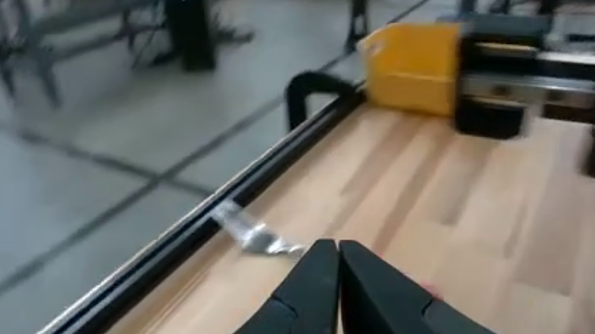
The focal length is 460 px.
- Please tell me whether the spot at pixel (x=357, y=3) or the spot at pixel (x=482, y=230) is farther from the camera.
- the spot at pixel (x=357, y=3)
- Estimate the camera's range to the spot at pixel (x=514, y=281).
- 1.1 ft
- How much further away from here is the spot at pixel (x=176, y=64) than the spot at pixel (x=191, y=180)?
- 5.2 ft
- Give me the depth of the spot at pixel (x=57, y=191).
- 7.4 ft
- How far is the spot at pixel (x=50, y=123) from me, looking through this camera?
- 9.8 ft
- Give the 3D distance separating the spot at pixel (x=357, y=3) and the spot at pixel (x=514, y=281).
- 11.4 ft
